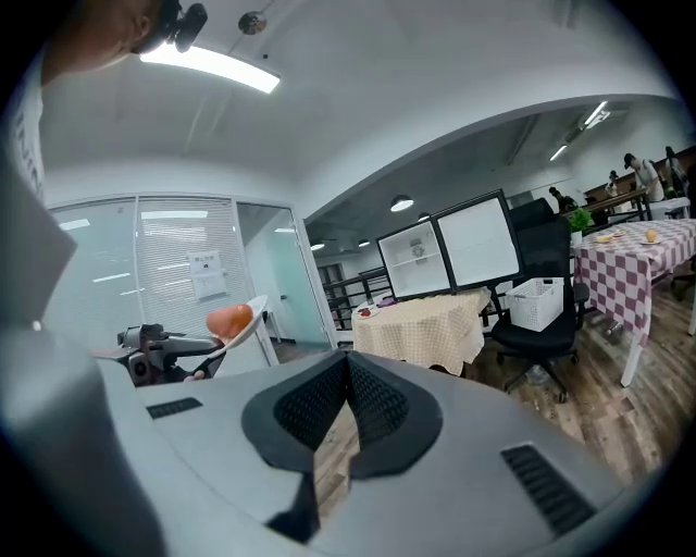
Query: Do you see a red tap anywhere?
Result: No
